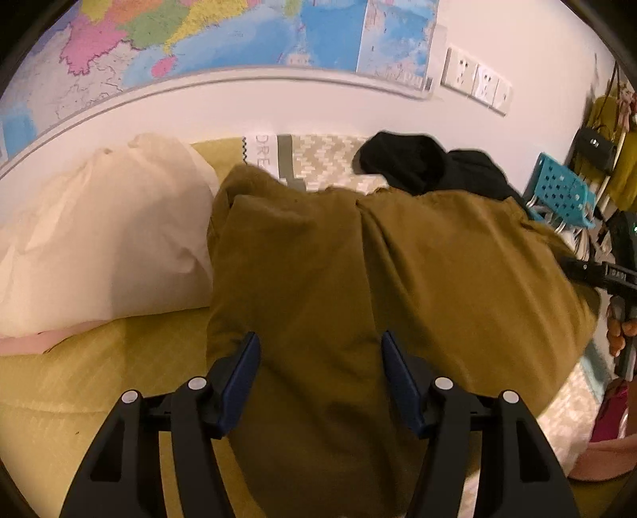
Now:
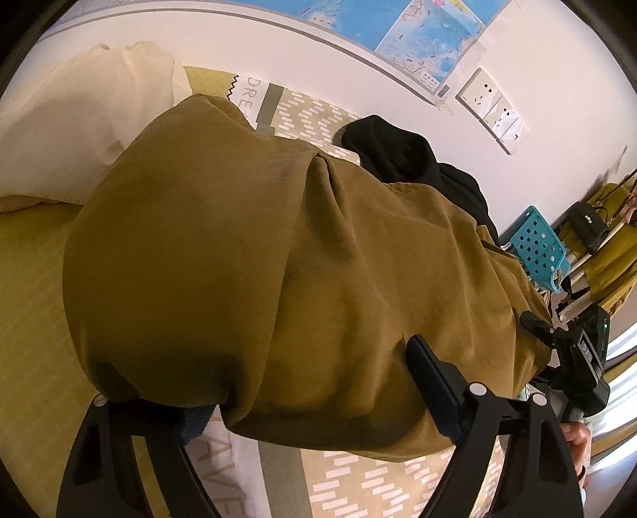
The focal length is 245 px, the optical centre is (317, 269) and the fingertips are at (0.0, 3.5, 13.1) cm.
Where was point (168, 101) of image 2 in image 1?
[206, 192]
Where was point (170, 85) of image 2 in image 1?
[198, 173]
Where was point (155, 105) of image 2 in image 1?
[196, 198]
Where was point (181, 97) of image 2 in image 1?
[213, 183]
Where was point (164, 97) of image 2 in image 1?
[200, 189]
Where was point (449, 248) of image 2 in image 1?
[498, 252]
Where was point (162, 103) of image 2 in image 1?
[201, 195]
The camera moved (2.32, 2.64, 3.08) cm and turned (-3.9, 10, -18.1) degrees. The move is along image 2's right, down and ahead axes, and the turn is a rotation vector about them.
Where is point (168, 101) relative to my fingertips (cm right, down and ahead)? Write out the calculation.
Same point in image 1: (206, 192)
Lens distortion: too large to triangulate
Estimated depth: about 14.8 cm
Right of the camera: about -13.2 cm
Down from the camera: about -14.8 cm
From the fingertips = (right, down, depth) - fingertips = (-13.2, -14.8, 14.8) - (0.0, 3.5, 13.1) = (-13.2, -18.3, 1.7) cm
If I closed now, would that point be between the fingertips? no
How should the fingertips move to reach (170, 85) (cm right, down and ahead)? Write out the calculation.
Same point in image 1: (198, 173)
Lens distortion: too large to triangulate
Estimated depth: about 14.6 cm
Right of the camera: about -13.6 cm
Down from the camera: about -17.0 cm
From the fingertips = (right, down, depth) - fingertips = (-13.6, -17.0, 14.6) - (0.0, 3.5, 13.1) = (-13.6, -20.5, 1.5) cm
If I closed now, would that point be between the fingertips? no
